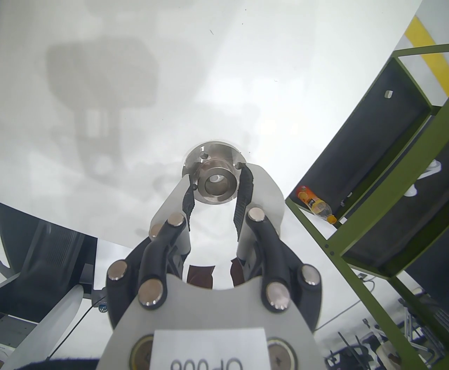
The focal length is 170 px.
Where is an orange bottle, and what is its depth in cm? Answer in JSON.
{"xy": [318, 207], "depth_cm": 66.6}
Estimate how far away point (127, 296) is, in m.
0.059
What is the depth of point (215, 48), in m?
0.107
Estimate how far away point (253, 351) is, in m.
0.045
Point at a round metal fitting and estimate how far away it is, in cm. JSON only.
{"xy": [215, 188], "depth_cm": 11.8}
